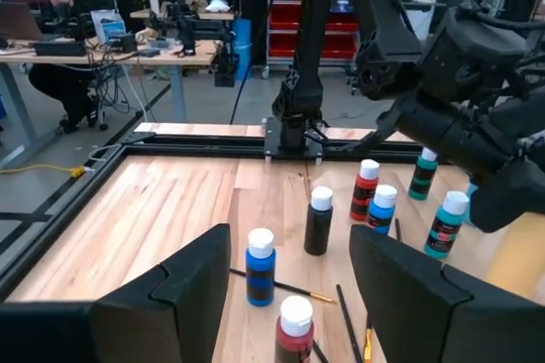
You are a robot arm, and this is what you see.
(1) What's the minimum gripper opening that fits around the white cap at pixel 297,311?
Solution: 1.0 in
